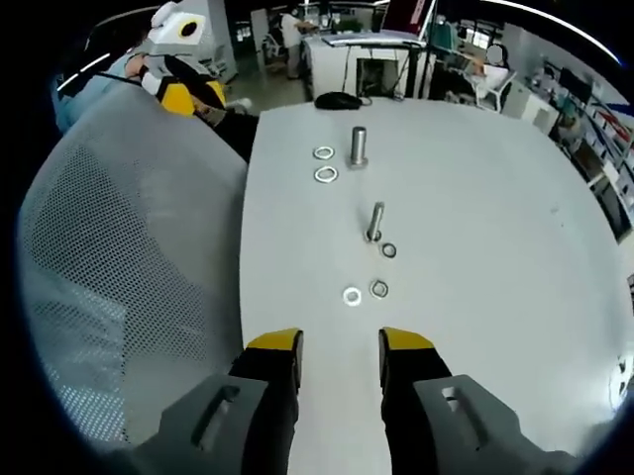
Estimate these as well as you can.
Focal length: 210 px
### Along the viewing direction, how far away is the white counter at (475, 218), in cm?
Around 25.1 centimetres

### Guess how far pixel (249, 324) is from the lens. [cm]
Around 19.5 centimetres

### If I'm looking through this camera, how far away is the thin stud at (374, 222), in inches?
Around 8.1 inches

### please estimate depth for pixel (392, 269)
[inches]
Around 8.7 inches

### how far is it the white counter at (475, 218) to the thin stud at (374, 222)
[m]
Around 0.172 metres

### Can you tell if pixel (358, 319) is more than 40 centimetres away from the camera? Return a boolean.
False

